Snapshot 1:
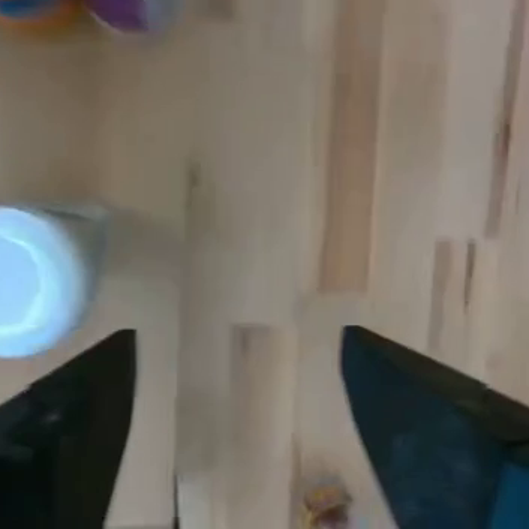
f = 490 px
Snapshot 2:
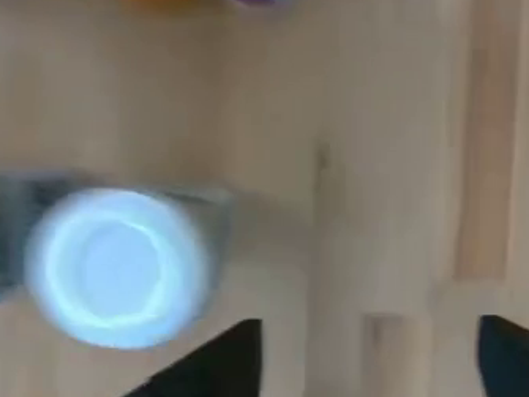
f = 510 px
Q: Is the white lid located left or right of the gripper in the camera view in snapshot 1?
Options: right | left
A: left
